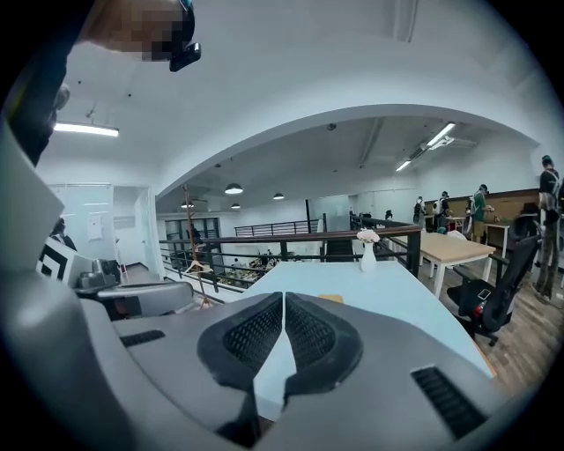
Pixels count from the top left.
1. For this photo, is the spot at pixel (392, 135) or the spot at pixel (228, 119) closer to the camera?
The spot at pixel (228, 119).
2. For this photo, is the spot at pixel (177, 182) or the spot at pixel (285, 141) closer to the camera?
The spot at pixel (177, 182).
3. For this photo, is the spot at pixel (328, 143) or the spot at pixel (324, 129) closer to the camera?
The spot at pixel (324, 129).
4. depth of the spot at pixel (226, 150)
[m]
Around 1.54 m.
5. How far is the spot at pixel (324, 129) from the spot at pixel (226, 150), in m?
My estimate is 2.97 m.
